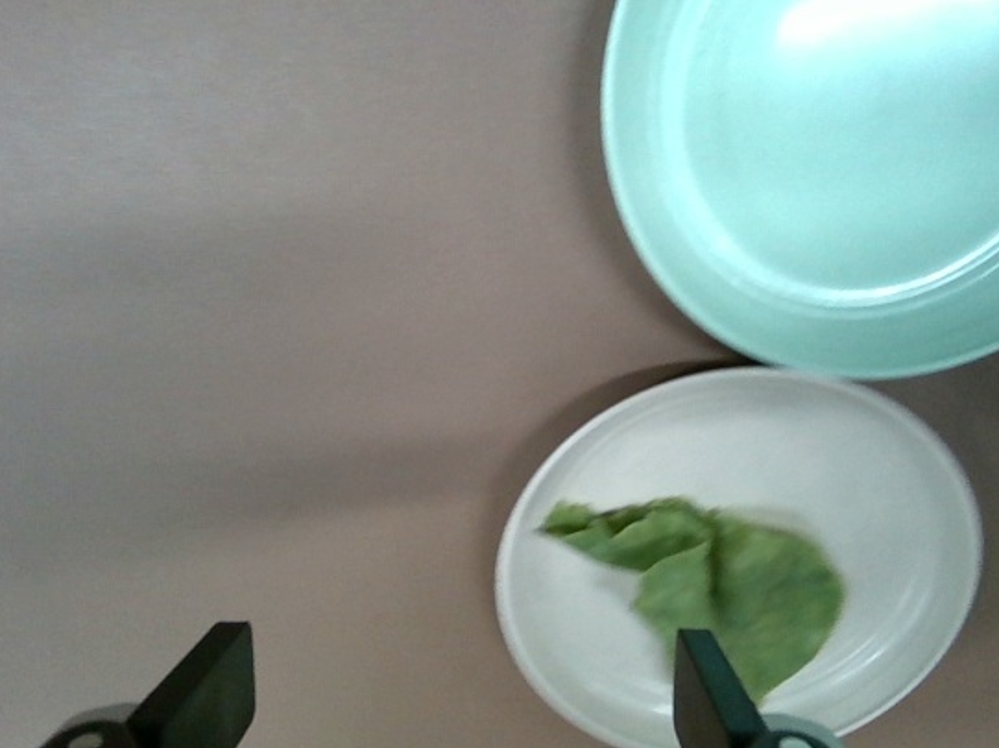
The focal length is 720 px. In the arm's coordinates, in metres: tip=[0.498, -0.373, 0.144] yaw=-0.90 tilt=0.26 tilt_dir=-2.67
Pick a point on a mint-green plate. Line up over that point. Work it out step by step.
Mint-green plate: pixel (850, 124)
Spot straight below the gripper: (503, 417)
Error right in the picture: about 0.126 m
Error up in the picture: about 0.117 m
Picture right, in the arm's axes = (cos(yaw), sin(yaw)) = (cos(-0.90), sin(-0.90)) = (0.622, -0.783)
Picture up, in the arm's axes = (-sin(yaw), cos(yaw)) = (0.783, 0.622)
Move = error right * picture right + error up * picture up = 0.126 * (0.622, -0.783) + 0.117 * (0.783, 0.622) = (0.170, -0.026) m
Goal = tip + move = (0.498, -0.373) + (0.170, -0.026) = (0.668, -0.399) m
Length of the move = sqrt(0.170^2 + (-0.026)^2) = 0.172 m
Lined up already (within 0.02 m)? 0.172 >= 0.02, so no
